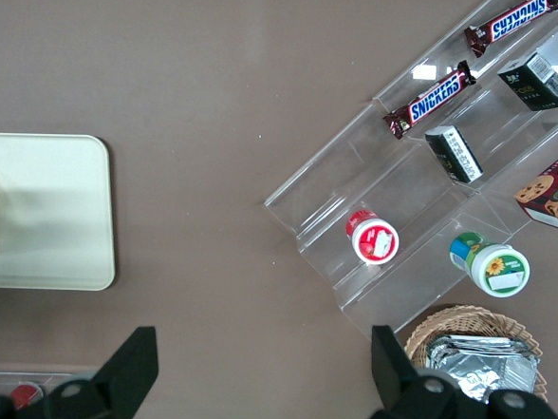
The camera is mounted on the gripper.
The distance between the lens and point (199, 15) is 0.56 m.
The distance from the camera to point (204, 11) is 0.56 m.
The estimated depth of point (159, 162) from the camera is 0.61 m.
